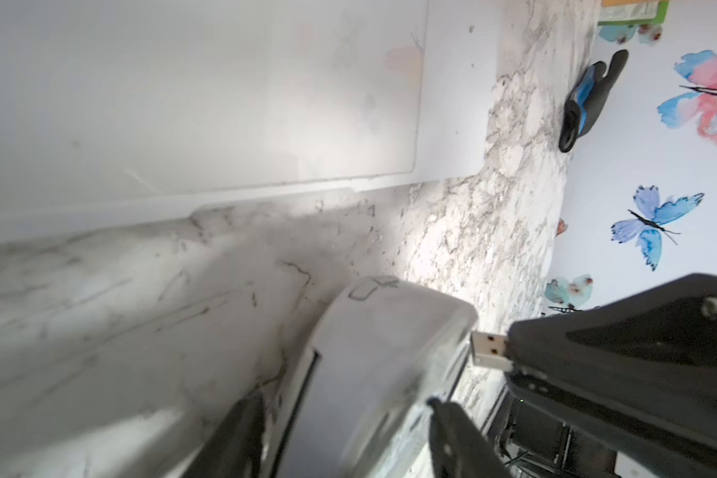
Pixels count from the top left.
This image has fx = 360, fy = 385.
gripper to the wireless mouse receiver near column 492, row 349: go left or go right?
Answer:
right
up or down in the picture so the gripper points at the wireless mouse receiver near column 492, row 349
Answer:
up
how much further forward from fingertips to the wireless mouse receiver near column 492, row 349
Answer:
around 1.1 centimeters
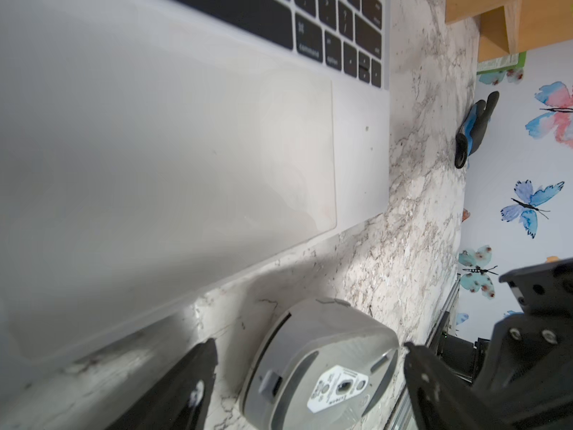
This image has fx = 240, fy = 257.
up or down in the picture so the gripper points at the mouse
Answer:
down
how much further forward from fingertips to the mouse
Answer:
around 0.6 centimeters
